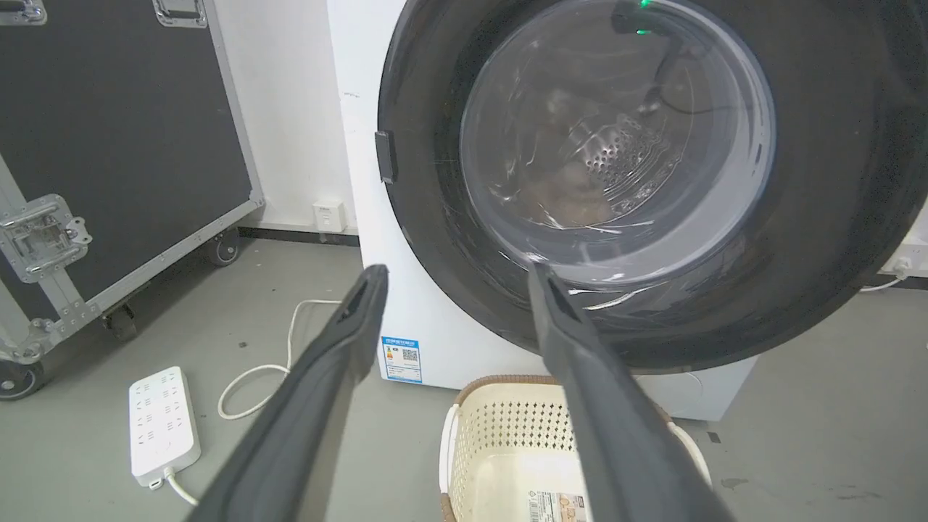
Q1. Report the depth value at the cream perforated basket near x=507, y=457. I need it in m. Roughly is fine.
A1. 0.58 m.

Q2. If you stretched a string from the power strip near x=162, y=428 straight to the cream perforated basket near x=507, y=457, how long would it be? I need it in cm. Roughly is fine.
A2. 61 cm.

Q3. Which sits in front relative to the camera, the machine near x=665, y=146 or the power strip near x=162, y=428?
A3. The machine.

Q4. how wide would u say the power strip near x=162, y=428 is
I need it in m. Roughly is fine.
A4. 0.11 m.

